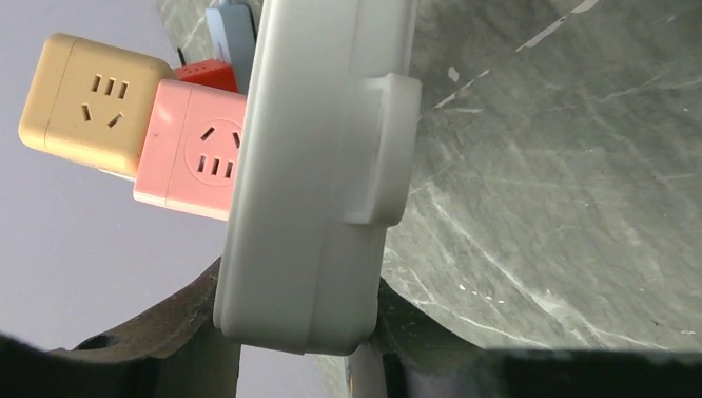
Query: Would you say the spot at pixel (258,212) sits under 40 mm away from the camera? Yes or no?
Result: no
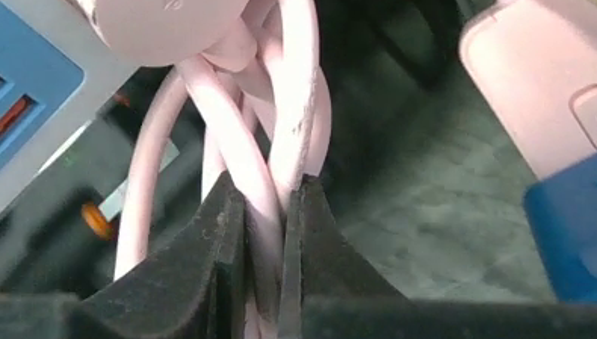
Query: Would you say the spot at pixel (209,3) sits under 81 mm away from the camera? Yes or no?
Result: no
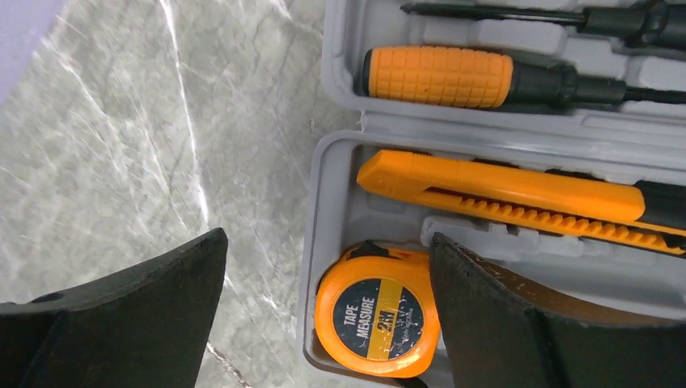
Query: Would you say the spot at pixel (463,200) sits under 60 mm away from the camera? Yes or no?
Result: no
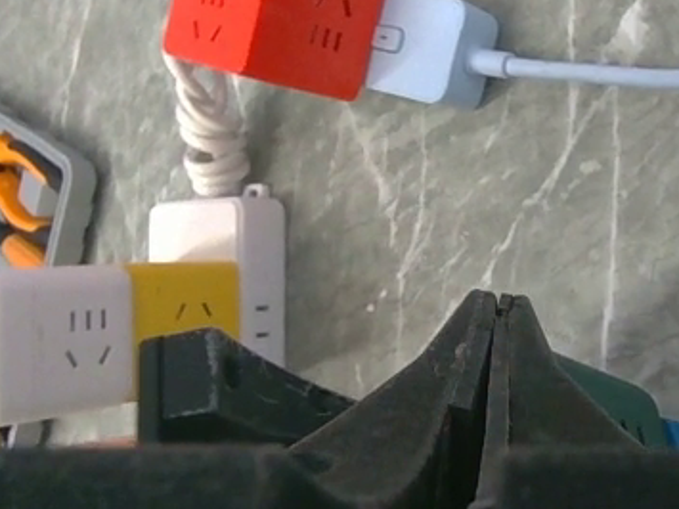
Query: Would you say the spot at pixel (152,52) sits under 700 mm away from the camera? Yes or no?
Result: yes
